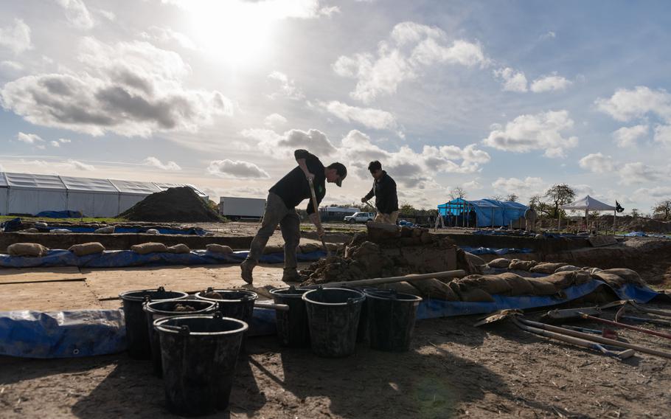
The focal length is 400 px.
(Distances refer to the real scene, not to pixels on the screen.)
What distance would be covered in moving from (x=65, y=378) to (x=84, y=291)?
2.33 metres

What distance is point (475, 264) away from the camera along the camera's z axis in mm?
6828

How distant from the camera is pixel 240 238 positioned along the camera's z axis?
32.3 ft

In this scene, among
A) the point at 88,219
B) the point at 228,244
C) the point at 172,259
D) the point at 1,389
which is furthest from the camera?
the point at 88,219

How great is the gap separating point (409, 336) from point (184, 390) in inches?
68.1

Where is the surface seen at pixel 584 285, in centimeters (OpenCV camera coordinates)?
(340, 103, 553)

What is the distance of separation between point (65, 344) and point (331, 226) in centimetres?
2362

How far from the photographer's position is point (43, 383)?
2.13 m

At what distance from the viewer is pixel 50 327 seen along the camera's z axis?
245cm

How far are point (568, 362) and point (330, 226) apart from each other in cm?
2061

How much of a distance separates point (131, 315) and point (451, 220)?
31.1 m

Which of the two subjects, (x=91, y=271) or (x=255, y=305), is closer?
(x=255, y=305)

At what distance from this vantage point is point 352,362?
9.16 feet

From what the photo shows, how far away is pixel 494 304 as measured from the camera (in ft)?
14.8

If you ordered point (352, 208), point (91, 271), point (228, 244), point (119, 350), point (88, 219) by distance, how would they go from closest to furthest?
point (119, 350), point (91, 271), point (228, 244), point (88, 219), point (352, 208)

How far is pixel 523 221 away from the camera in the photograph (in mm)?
29891

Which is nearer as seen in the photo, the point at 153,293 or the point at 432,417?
the point at 432,417

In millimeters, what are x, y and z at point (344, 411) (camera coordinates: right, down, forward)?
(47, 1036, 2080)

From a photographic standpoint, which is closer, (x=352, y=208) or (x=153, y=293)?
(x=153, y=293)

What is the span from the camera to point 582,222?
31016mm

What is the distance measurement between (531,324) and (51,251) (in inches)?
260

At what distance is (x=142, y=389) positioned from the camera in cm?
216

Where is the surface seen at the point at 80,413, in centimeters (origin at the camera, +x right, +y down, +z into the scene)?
(-117, 93, 185)
